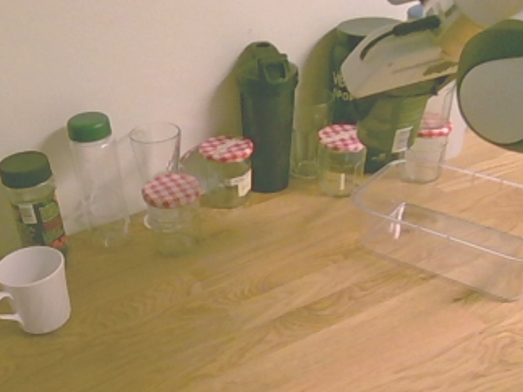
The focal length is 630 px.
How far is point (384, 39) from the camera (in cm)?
57.3
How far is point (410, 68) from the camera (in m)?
0.622
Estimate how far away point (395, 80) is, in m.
0.637
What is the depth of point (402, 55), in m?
0.584
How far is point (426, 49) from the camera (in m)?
0.590
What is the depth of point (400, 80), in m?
0.642
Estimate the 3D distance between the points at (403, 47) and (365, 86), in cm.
5.4
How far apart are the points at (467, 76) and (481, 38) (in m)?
0.028
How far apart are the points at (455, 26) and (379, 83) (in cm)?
9.1
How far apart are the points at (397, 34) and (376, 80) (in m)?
0.058
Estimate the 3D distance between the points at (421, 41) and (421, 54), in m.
0.012
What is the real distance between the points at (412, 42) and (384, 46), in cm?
2.7
